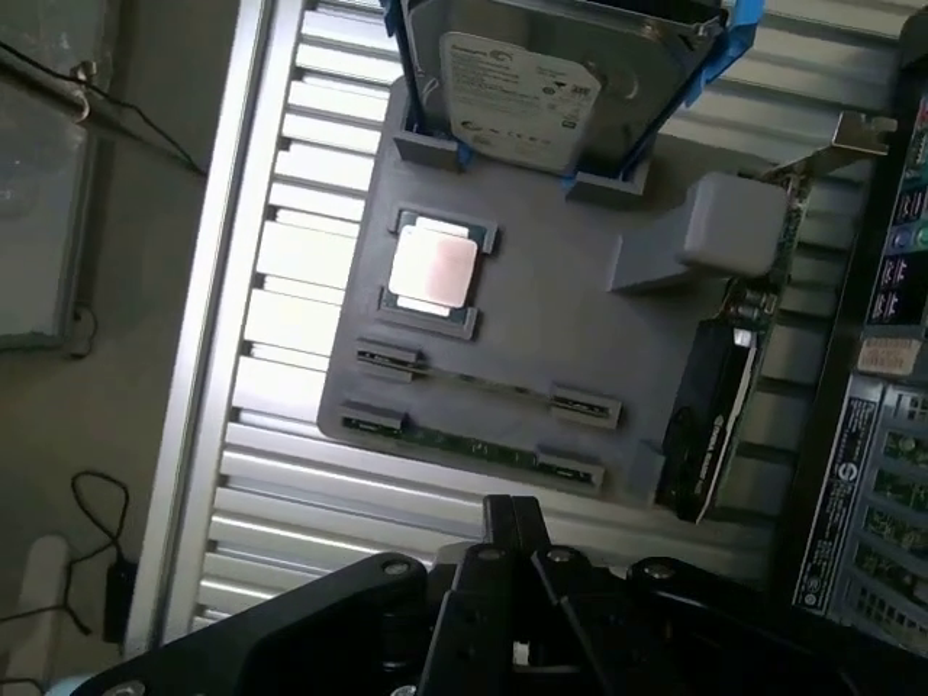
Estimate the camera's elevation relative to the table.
33.3 centimeters
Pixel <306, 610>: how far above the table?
24.8 centimeters
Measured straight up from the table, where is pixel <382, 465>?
0.0 centimeters
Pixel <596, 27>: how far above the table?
15.3 centimeters
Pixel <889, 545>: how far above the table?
5.1 centimeters
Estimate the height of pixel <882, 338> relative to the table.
3.7 centimeters
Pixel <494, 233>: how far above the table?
2.0 centimeters
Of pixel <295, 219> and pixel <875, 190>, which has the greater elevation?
Pixel <875, 190>
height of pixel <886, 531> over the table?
4.7 centimeters
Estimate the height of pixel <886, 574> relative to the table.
5.4 centimeters
